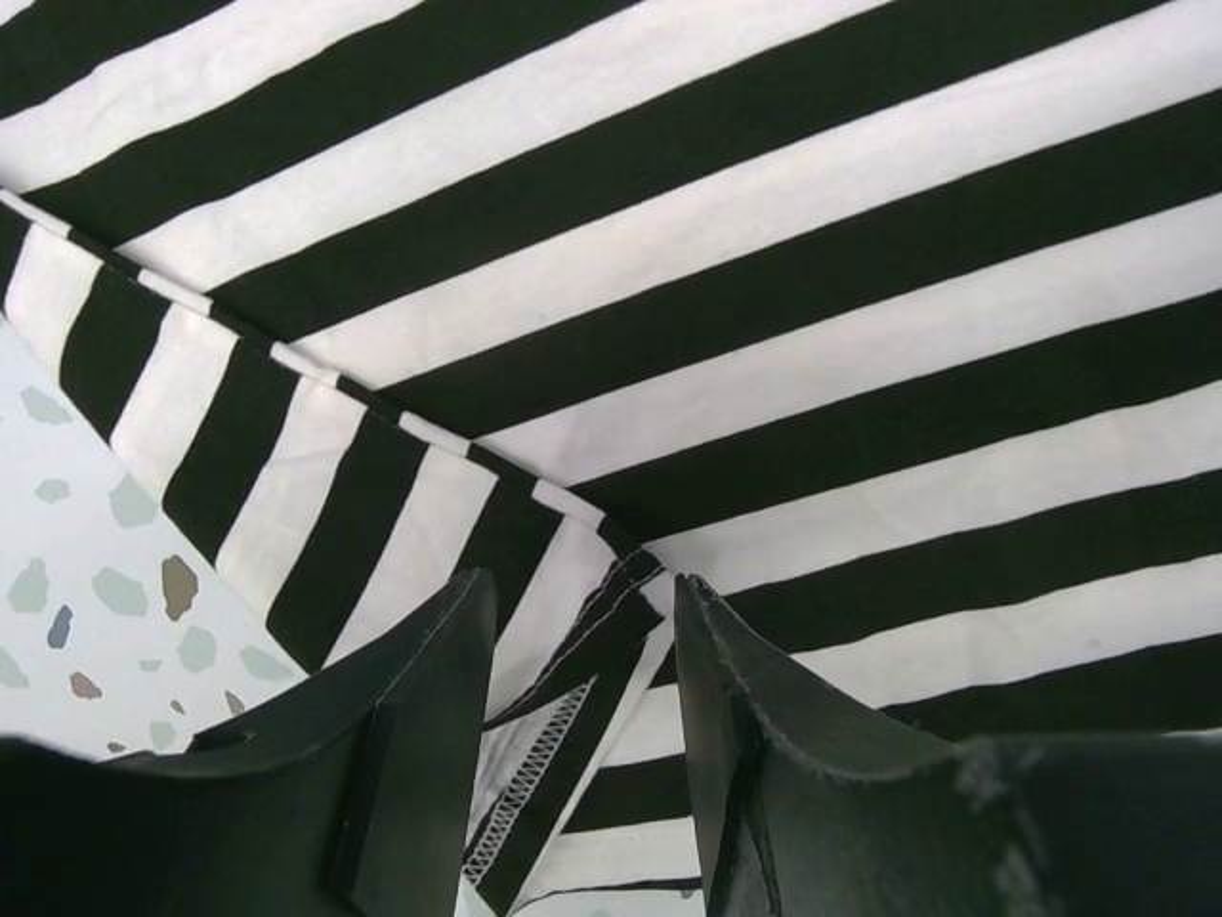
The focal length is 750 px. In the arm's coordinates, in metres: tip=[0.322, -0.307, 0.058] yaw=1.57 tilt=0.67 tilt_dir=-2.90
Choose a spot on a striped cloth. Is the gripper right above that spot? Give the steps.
Striped cloth: pixel (833, 291)
Where the gripper would land: (619, 530)
Offset right in the picture ≈ 0.049 m
Offset up in the picture ≈ 0.059 m
Picture right, in the arm's axes = (cos(yaw), sin(yaw)) = (cos(1.57), sin(1.57)) = (0.001, 1.000)
Picture up, in the arm's axes = (-sin(yaw), cos(yaw)) = (-1.000, 0.001)
Move = offset right × picture right + offset up × picture up = 0.049 × (0.001, 1.000) + 0.059 × (-1.000, 0.001) = (-0.059, 0.049) m
Target = tip + move = (0.322, -0.307) + (-0.059, 0.049) = (0.263, -0.258) m
Length of the move = √((-0.059)² + 0.049²) = 0.077 m
Lined up (within 0.02 m)? 0.077 ≥ 0.02, so no
